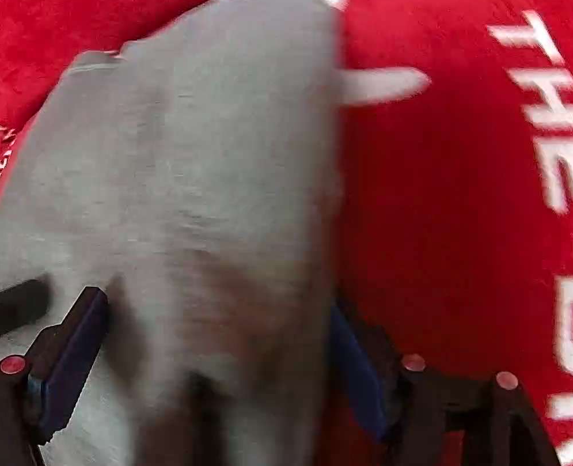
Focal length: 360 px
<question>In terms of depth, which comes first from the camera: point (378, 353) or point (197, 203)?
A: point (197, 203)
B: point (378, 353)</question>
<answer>B</answer>
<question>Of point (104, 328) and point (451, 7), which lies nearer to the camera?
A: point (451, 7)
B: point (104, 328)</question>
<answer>B</answer>
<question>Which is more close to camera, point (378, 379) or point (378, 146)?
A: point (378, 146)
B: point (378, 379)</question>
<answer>B</answer>
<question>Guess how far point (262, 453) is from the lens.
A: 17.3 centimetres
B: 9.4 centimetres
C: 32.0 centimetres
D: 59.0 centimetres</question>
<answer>B</answer>
